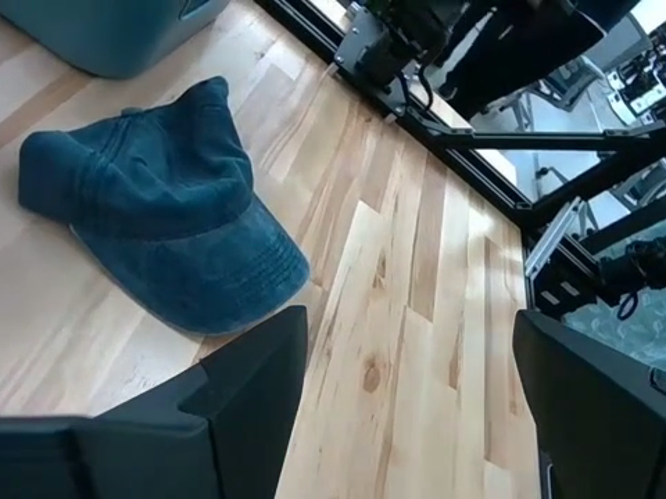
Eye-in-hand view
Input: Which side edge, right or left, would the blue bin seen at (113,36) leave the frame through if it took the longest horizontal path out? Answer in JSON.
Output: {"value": "right"}
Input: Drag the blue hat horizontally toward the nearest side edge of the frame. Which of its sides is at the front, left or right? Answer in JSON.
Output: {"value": "left"}
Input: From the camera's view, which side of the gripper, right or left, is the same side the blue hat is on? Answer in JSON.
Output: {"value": "left"}
